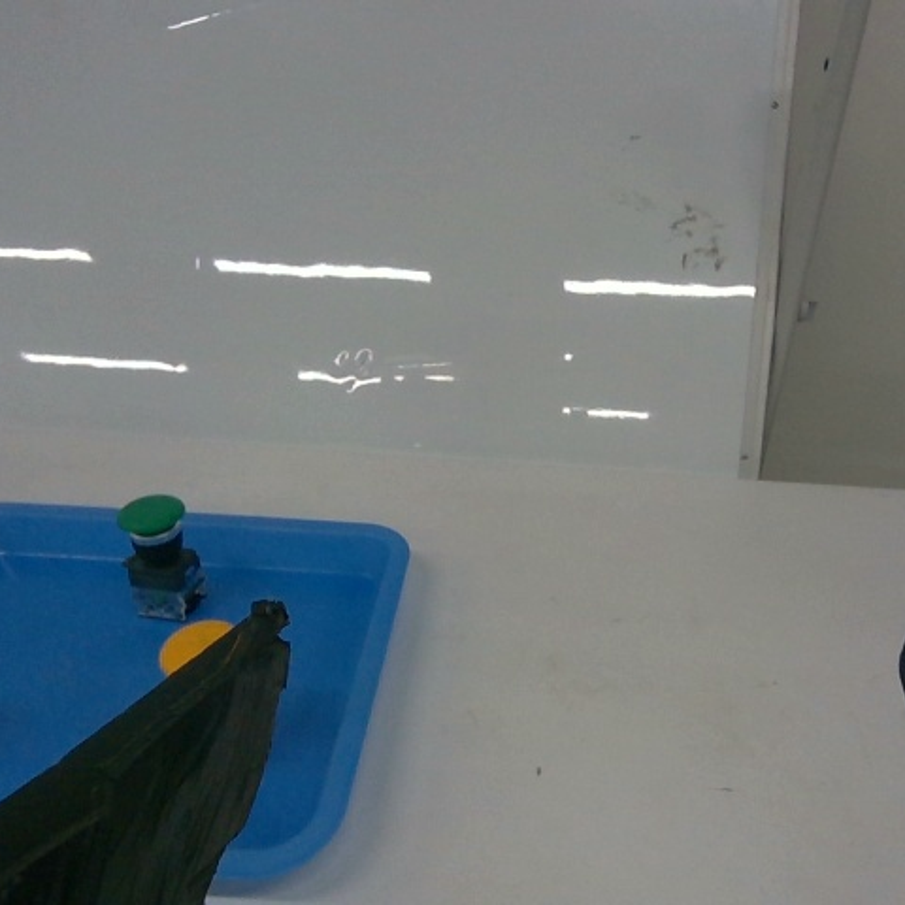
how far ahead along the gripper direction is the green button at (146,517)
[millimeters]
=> 291 mm
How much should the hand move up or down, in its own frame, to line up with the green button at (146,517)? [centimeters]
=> down 17.5 cm
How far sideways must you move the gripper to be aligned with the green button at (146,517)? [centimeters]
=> left 23.7 cm
